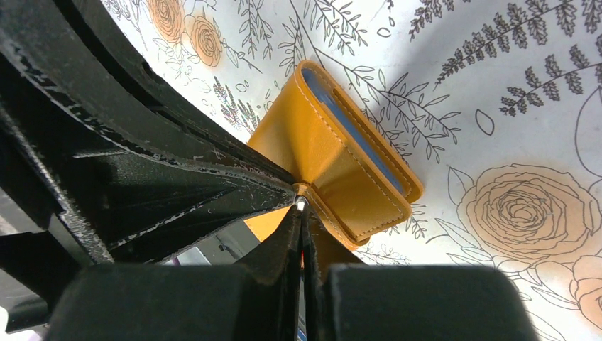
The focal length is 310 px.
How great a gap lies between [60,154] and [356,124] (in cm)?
9.9

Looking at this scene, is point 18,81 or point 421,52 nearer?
point 18,81

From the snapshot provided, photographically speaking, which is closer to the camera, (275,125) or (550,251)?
(550,251)

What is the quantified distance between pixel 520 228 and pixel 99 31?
0.478ft

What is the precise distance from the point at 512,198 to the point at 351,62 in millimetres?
77

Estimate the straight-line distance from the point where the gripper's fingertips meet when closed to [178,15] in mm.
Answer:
138

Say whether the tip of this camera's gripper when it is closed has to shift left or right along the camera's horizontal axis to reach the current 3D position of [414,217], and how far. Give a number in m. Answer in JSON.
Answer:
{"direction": "right", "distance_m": 0.049}

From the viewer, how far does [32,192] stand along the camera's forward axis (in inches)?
2.81

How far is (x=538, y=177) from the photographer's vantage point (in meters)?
0.097

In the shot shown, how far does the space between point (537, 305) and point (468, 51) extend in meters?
0.098

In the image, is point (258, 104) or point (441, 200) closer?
point (441, 200)

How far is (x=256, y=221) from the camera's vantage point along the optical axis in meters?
0.180

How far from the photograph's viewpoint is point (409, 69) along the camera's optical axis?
109 mm

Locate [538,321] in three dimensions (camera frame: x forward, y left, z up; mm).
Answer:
(118, -91, -57)

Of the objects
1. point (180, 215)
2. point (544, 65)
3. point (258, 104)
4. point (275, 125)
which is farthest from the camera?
point (258, 104)

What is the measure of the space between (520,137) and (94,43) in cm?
12.6

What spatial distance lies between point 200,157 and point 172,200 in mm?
26

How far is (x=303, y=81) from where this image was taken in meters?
0.123

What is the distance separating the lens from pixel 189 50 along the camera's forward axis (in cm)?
18.9

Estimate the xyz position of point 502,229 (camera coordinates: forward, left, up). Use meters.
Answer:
(0.112, -0.073, -0.020)

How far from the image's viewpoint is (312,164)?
0.138 m

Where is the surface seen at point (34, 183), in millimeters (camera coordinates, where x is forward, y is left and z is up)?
(72, 64, -2)

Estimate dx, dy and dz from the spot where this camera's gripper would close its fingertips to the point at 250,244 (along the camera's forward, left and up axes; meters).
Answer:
(0.097, 0.042, -0.038)

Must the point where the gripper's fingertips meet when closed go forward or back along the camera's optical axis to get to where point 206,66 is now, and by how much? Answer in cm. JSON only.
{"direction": "forward", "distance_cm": 3.5}

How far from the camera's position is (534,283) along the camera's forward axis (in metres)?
0.112

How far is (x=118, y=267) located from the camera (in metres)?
0.034

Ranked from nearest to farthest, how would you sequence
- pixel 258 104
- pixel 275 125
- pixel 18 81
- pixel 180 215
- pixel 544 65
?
pixel 18 81 < pixel 544 65 < pixel 180 215 < pixel 275 125 < pixel 258 104
